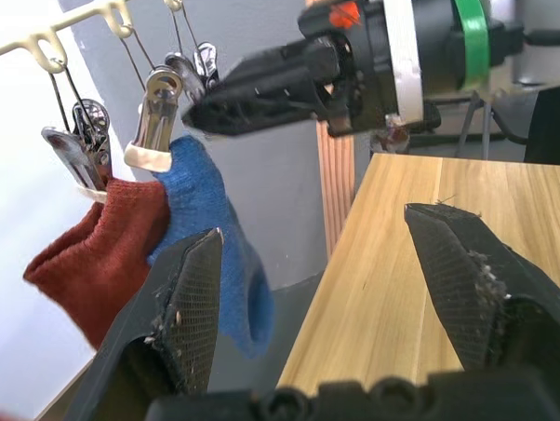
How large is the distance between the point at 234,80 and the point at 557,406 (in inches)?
6.39

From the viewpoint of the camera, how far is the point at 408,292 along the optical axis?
344mm

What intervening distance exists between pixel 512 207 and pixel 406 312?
0.694 feet

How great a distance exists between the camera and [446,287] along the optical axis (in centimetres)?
8.3

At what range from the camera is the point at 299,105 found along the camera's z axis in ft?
0.56

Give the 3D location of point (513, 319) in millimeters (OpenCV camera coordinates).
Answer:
(41, 19, 63)

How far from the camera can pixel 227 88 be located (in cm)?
17.2

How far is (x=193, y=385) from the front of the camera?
0.07 meters

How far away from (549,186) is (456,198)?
121 mm

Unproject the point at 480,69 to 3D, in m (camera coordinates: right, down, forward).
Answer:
(0.087, -0.061, 0.155)

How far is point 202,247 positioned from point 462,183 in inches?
18.28

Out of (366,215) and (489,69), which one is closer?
(489,69)

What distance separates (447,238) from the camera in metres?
0.08

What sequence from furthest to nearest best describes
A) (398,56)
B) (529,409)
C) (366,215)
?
(366,215) → (398,56) → (529,409)

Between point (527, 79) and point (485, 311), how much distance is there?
0.14m

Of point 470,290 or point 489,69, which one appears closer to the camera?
point 470,290

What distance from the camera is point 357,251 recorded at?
0.40 metres

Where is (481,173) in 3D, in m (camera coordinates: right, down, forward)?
(0.272, -0.050, 0.486)

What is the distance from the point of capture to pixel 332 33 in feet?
0.52

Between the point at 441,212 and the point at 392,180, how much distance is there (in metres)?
0.43

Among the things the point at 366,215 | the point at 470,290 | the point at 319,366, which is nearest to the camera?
the point at 470,290

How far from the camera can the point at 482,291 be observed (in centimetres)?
6.7

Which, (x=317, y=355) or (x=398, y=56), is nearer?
(x=398, y=56)
